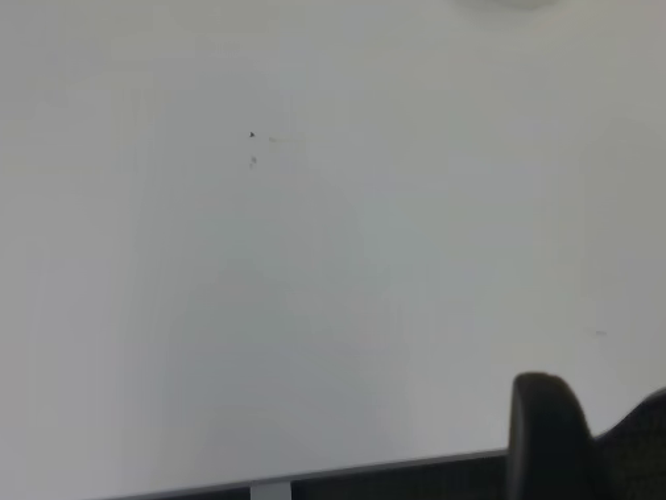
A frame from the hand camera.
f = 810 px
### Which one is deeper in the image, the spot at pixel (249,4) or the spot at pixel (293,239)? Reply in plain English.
My answer is the spot at pixel (249,4).

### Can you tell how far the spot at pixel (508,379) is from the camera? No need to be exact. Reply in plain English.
It's about 49cm away.

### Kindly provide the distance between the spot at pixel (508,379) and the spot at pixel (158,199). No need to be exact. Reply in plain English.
Roughly 26cm in a straight line.

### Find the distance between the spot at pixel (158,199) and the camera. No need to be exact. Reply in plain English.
That's 56cm.

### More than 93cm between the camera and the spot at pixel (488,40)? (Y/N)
N

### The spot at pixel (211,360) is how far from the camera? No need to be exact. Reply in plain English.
It's about 51cm away.

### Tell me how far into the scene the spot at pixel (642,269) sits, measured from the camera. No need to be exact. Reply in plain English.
51cm from the camera.

